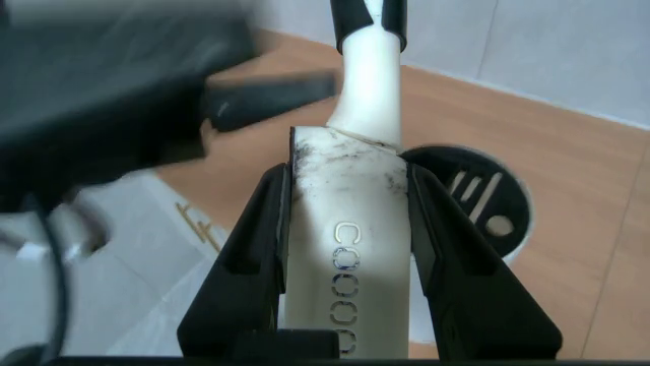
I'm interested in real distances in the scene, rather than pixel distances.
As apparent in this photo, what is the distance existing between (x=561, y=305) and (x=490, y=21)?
537 mm

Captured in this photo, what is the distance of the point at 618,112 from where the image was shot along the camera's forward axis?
62.9 cm

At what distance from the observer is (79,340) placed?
1.082 m

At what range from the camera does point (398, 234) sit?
12.0 cm

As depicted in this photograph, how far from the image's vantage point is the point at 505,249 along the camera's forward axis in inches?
10.74

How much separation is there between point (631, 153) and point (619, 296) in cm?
29.3

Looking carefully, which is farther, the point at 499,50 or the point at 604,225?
the point at 499,50

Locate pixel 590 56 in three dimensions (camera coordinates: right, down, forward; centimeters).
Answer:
(48.6, -22.6, 59.9)

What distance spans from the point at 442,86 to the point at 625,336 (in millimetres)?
561

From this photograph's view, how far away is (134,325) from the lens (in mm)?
1239

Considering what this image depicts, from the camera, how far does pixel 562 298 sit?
42.8 cm

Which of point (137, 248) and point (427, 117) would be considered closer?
point (427, 117)

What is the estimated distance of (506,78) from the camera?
2.351 ft

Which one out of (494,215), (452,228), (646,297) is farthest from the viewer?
(646,297)

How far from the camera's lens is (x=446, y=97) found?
0.743 m

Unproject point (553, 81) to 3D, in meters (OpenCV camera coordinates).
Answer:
(0.463, -0.199, 0.663)

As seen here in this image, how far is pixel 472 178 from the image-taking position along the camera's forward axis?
32.9 cm

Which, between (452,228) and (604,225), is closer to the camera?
(452,228)

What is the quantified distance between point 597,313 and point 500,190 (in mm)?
255

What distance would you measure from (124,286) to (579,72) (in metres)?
1.399

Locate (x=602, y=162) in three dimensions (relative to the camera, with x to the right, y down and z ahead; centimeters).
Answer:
(48.2, -3.2, 56.7)

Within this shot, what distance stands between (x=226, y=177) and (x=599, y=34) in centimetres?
72.1

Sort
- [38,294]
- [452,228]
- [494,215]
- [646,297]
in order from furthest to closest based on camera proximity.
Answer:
[38,294] > [646,297] > [494,215] > [452,228]
